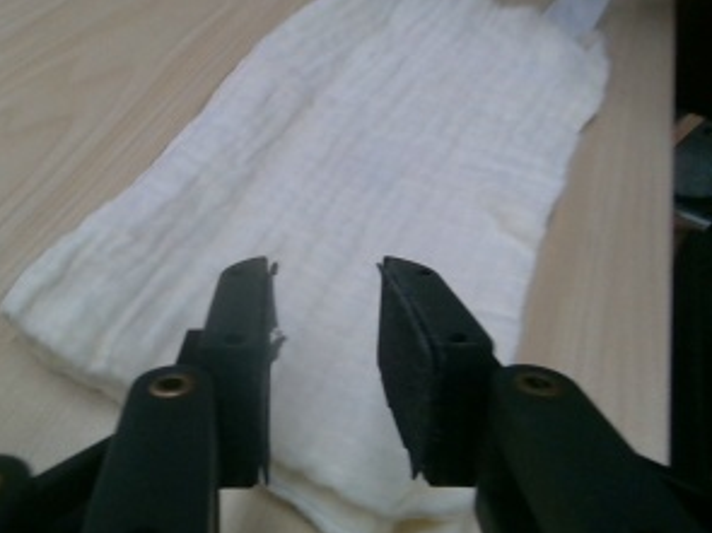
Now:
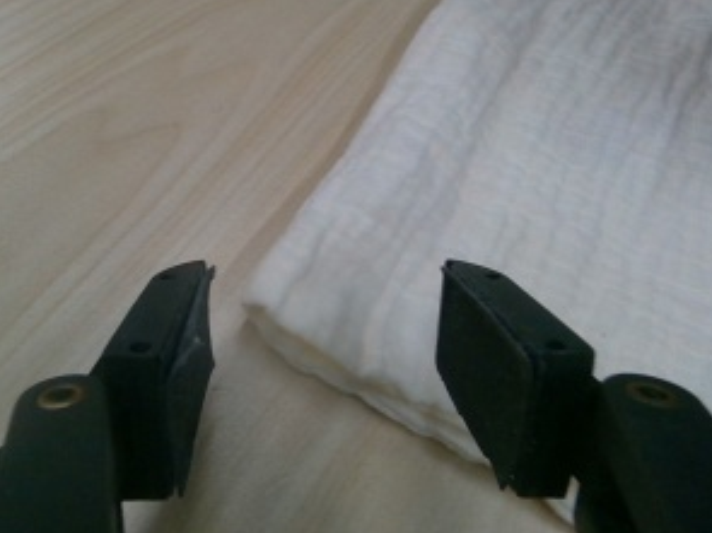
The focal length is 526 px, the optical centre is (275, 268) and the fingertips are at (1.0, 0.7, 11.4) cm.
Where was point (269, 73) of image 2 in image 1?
[144, 73]
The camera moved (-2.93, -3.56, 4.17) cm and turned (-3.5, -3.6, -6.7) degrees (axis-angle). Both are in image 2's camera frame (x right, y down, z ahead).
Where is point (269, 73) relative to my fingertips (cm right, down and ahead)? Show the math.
Same point in image 1: (144, 73)
Lens distortion: small
Without the rotation = (144, 73) rotated by (3.5, 3.6, 6.7) degrees = (201, 26)
Parallax in x = 201 - 269 = -68 px
Pixels from centre = 201 - 275 = -74 px
Depth = (focal length · move right - pixels from centre · move ahead) / parallax = (526 · (-2.93) - (-74) · 4.17) / (-68) = (-1541.18 - (-308.58)) / (-68) = -1232.6 / (-68) = 18.1 cm
Right of the camera = (x - centre x) · depth / focal length = (269 - 275) · 18.1 / 526 = -0.2 cm
Down from the camera = (y - centre y) · depth / focal length = (73 - 268) · 18.1 / 526 = -6.7 cm
From the fingertips = (right, down, depth) - fingertips = (-0.2, -6.7, 18.1) - (1.0, 0.7, 11.4) = (-1.2, -7.4, 6.7) cm
Is that point where the fingertips would close? no
